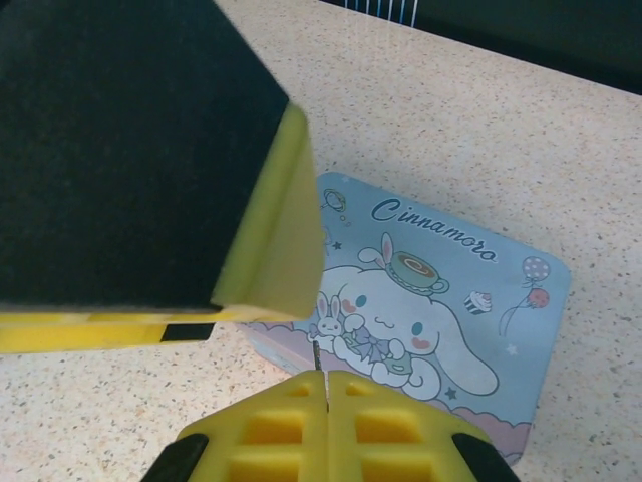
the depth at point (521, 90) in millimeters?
443 mm or so.

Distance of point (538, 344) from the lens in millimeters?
Maybe 208 mm.

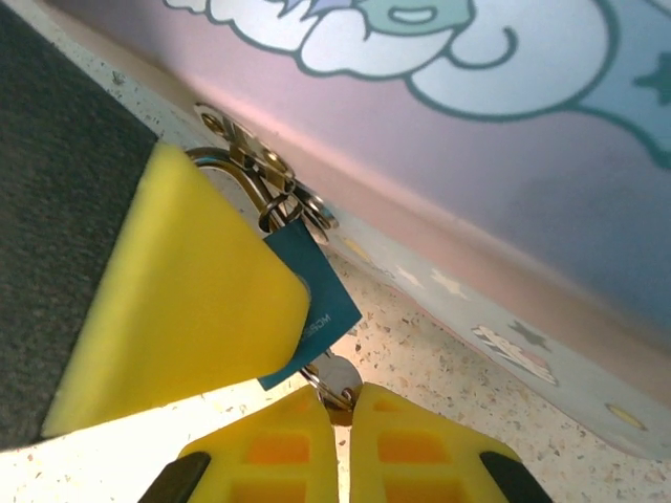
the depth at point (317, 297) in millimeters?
93 mm or so.

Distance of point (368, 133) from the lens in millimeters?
Maybe 52 mm.

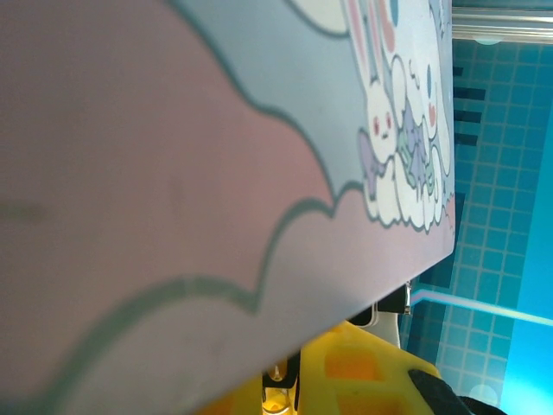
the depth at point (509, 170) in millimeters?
592 mm or so.

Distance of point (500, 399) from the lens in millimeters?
Maybe 569 mm.

